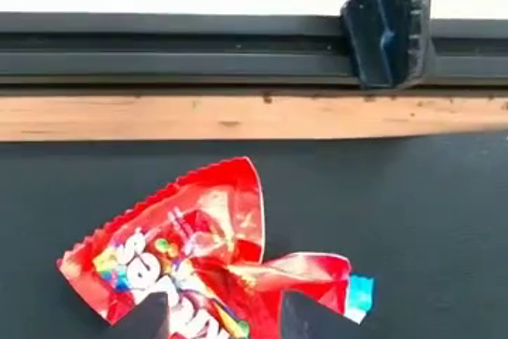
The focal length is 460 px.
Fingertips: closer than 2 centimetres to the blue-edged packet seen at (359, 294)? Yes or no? No
